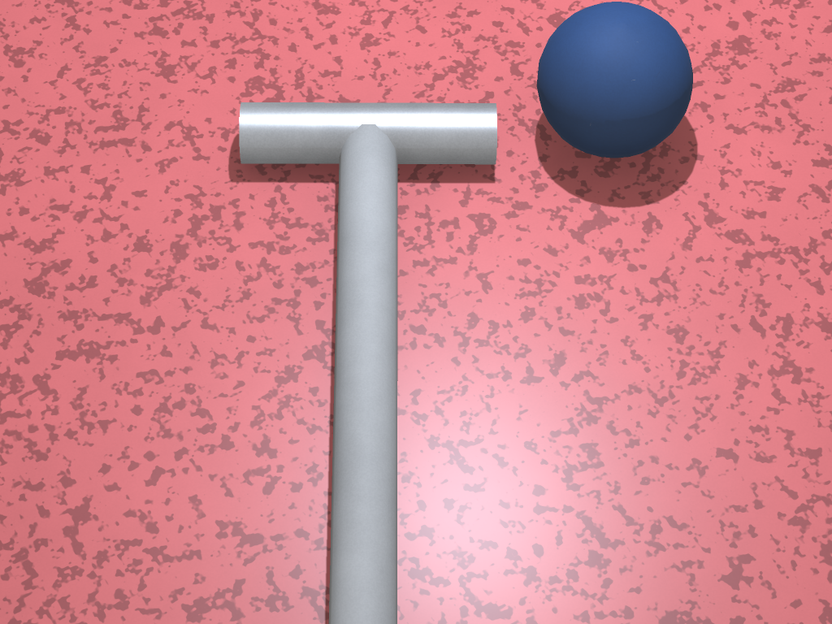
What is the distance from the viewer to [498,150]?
86.3 cm

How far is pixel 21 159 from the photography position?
0.857m

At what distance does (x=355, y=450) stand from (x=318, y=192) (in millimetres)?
149

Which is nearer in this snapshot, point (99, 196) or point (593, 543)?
point (593, 543)

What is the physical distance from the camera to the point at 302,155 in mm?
842

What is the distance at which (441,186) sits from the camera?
85.1 cm

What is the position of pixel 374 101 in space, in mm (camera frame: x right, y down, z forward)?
(-19, -94, 878)

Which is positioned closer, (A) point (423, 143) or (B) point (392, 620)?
(B) point (392, 620)

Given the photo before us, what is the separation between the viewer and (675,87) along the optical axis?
2.688ft

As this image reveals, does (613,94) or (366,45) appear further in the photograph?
(366,45)

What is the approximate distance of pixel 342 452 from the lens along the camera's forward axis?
74.6cm

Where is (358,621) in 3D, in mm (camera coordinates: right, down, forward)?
(-20, 111, 702)

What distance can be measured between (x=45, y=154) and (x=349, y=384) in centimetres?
19.3

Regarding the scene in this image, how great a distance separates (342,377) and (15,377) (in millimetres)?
135

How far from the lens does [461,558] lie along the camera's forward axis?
746 mm

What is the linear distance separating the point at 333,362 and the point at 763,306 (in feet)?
0.591

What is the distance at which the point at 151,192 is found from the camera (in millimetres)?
847
